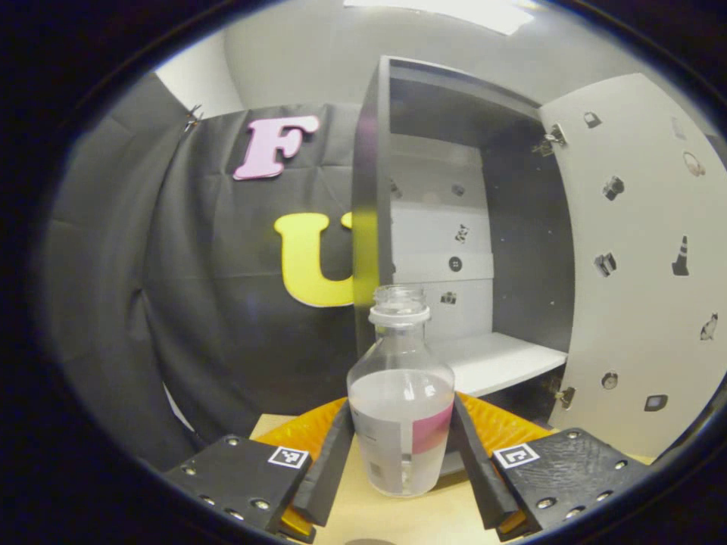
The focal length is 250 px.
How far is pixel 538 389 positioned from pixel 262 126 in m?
1.33

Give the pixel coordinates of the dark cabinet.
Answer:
(372, 189)

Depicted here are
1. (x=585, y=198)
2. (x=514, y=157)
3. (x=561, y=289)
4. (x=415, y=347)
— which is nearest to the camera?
(x=415, y=347)

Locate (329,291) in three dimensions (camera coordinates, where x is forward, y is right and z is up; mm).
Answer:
(713, -103, -62)

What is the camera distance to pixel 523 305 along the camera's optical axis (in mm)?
488

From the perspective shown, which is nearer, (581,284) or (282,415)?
(581,284)

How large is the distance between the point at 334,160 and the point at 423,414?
870 millimetres

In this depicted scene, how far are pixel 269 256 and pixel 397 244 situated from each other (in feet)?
1.30

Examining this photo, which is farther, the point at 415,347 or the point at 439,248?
the point at 439,248

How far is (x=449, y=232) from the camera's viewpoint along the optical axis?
60.5 centimetres

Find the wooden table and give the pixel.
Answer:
(372, 515)

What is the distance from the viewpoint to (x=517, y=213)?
0.50 metres

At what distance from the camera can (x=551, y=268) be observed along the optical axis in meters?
0.40

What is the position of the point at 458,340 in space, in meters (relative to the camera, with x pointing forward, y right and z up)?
(0.563, 0.240, -0.199)

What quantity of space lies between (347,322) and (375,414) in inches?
24.62

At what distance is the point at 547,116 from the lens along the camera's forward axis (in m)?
0.30

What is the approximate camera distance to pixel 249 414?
2.145 ft

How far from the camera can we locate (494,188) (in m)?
0.58

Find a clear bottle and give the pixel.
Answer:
[400, 356]

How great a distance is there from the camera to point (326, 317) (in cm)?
71.3
